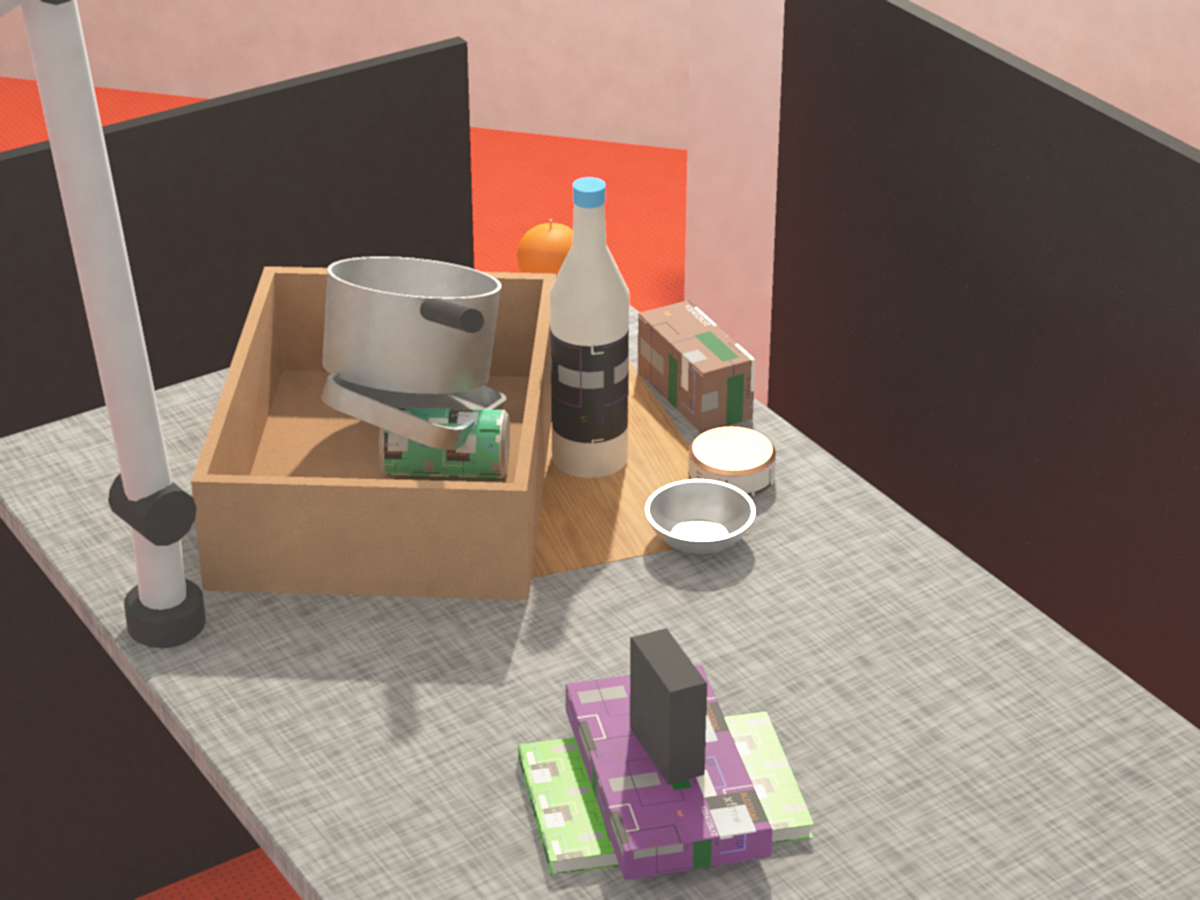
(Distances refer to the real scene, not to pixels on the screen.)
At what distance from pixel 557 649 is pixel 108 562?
44.2cm

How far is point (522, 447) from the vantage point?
2248 mm

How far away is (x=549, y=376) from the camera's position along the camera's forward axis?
2462 mm

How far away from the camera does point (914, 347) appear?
2.796 m

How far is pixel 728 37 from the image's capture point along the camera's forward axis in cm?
384.7

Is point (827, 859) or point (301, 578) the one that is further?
point (301, 578)

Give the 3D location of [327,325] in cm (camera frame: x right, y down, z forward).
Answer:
(-26.5, -12.1, 240.2)

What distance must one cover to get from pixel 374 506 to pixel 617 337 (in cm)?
30.5

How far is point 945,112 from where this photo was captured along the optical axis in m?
2.620

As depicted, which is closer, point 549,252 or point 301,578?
point 301,578

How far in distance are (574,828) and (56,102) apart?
0.698m

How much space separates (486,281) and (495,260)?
2.230 metres

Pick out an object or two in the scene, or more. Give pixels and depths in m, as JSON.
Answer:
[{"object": "can", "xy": [733, 459], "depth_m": 2.387}]

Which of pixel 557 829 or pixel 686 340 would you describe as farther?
pixel 686 340

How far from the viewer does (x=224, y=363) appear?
9.517ft

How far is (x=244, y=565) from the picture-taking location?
224.9cm

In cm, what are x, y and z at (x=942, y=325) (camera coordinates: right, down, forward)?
(38.0, -13.8, 273.8)

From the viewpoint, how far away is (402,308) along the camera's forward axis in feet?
7.674
